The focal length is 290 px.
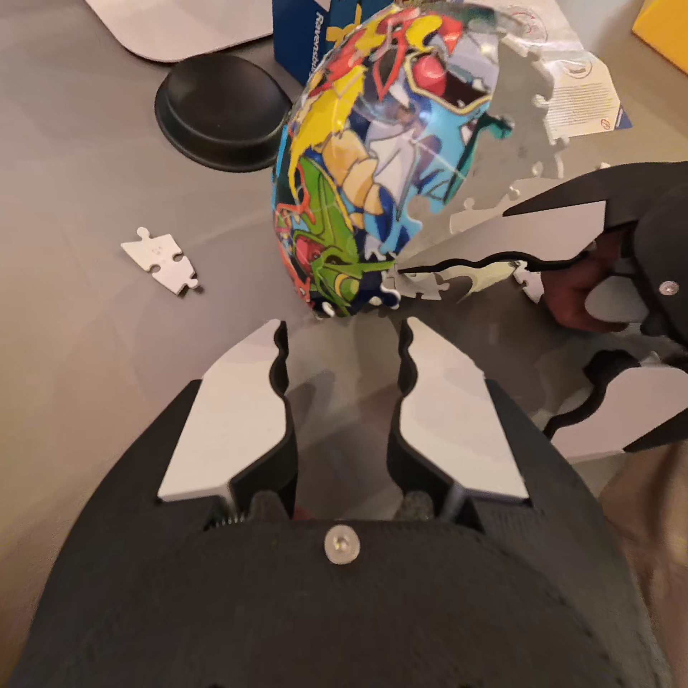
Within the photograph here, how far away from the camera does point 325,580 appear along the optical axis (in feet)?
0.147

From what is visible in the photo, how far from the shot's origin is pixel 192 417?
0.254 feet

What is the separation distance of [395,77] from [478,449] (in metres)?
0.094

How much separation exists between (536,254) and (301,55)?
20.8 centimetres

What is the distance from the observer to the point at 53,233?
156mm

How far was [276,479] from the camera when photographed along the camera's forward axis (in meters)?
0.072

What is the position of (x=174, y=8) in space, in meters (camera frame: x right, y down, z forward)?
(-0.120, -0.238, 0.205)

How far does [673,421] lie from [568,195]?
11.0 centimetres

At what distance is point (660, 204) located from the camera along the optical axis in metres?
0.117

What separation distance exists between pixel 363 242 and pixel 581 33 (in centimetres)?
47.4

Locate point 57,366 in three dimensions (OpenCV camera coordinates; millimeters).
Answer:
(-141, 11, 142)

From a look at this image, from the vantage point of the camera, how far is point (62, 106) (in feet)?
0.570

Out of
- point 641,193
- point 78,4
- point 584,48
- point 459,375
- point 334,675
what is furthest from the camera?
point 584,48

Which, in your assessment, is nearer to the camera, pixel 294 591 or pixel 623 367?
pixel 294 591

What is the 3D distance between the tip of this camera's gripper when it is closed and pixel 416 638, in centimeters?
11.5

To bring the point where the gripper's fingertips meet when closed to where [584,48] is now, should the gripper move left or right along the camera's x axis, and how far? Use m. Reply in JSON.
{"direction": "right", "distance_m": 0.264}

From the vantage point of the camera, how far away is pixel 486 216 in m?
0.219

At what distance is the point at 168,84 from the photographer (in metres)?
0.179

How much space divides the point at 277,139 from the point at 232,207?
0.057 metres

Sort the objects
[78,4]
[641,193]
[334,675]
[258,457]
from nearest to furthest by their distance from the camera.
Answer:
1. [334,675]
2. [258,457]
3. [641,193]
4. [78,4]

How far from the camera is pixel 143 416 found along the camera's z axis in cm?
14.5

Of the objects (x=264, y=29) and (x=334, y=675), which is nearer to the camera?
(x=334, y=675)

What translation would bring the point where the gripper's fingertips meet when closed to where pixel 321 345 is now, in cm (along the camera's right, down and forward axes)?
(-1.4, 1.1, 3.1)

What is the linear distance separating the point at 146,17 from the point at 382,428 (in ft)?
1.038

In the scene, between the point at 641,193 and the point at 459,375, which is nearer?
the point at 459,375

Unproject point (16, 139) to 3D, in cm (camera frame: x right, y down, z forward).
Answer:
(-18.5, -11.6, 16.3)

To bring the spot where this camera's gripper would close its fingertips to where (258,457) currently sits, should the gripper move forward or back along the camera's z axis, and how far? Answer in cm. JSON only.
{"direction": "back", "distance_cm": 7.6}
